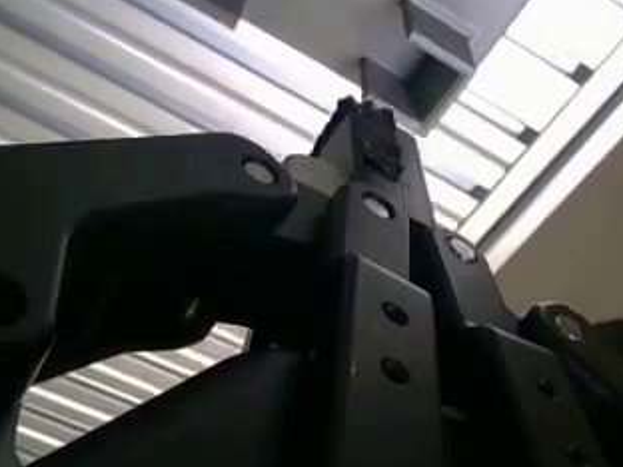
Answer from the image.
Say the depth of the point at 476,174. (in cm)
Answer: Approximately 39.7 centimeters.
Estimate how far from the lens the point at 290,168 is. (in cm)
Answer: About 12.7 centimeters.
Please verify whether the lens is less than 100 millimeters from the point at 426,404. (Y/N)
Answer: Y
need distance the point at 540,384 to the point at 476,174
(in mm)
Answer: approx 313 millimeters
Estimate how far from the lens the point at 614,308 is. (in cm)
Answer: Close to 150.1 centimeters.
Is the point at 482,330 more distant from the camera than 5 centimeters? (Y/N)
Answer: Y
